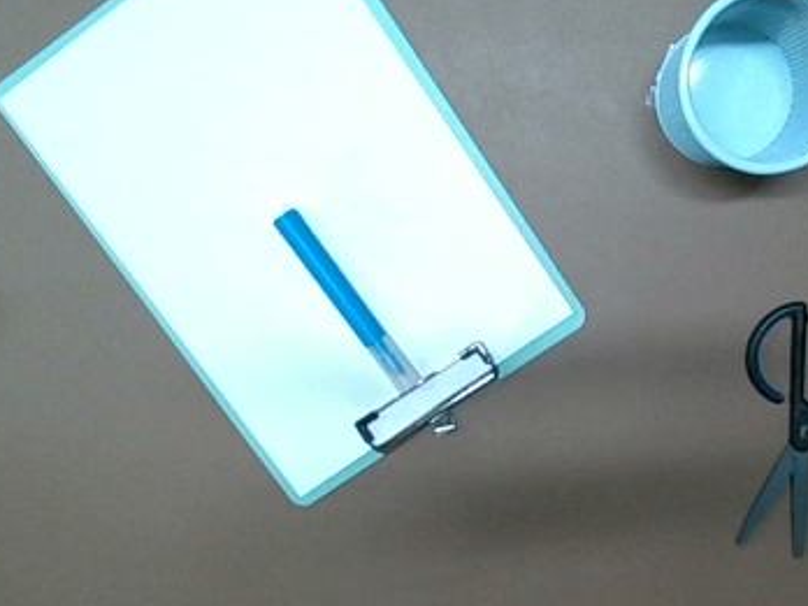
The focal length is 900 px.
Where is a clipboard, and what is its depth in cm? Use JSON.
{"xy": [242, 87], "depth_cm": 52.5}
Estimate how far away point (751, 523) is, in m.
0.575
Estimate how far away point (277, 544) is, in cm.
58.4
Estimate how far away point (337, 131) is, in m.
0.529
